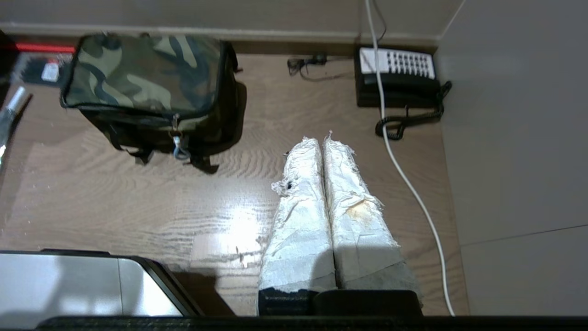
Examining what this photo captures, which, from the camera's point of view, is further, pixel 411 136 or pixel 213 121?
pixel 411 136

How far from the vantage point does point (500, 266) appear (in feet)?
1.764

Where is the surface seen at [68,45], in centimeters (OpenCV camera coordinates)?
(-63.4, -34.0, 81.7)

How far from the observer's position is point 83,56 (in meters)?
0.625

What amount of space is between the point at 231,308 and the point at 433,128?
0.652 metres

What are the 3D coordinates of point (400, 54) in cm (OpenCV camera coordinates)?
(27.9, -30.1, 78.8)

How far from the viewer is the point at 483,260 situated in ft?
1.926

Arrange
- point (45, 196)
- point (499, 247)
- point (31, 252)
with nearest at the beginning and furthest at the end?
1. point (31, 252)
2. point (499, 247)
3. point (45, 196)

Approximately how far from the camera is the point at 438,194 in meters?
0.713

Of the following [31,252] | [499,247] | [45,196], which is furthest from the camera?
[45,196]

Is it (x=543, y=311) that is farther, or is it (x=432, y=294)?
(x=432, y=294)

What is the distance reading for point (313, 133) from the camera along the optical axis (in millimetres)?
763

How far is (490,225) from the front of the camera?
22.22 inches

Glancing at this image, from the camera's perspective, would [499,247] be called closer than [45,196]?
Yes

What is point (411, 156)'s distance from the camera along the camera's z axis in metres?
0.745

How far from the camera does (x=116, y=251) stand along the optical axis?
25.80 inches

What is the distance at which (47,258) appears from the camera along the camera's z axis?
401 mm

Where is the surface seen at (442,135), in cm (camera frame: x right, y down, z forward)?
(37.8, -8.3, 76.0)

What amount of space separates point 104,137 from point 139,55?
25.4 cm

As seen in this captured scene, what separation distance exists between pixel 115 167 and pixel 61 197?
0.449 feet

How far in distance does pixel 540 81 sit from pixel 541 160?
4.82 inches

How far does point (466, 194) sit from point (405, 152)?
0.170 meters

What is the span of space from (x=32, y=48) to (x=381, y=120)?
0.974 meters
